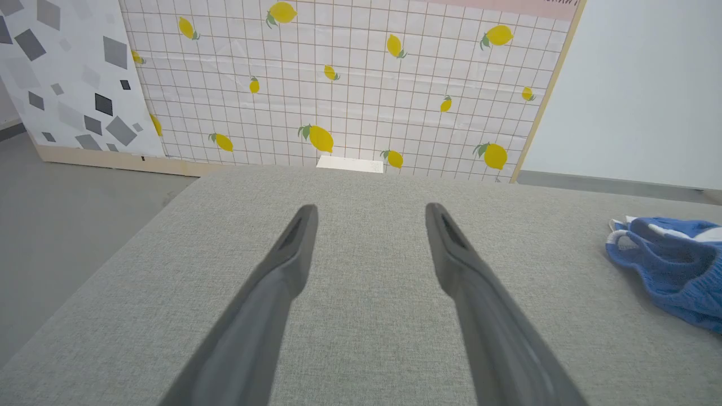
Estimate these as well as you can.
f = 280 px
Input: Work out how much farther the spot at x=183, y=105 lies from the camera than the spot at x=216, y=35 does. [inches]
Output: 4.5 in
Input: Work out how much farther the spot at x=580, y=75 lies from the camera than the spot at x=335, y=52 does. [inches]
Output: 5.9 in
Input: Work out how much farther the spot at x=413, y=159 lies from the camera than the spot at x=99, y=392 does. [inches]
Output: 30.2 in
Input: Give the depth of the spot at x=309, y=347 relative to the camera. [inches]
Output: 7.6 in
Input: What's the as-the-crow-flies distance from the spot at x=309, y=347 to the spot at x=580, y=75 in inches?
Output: 46.8 in
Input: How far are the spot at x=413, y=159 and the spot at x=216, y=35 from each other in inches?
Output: 27.1 in
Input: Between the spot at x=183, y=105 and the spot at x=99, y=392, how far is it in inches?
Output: 35.6 in
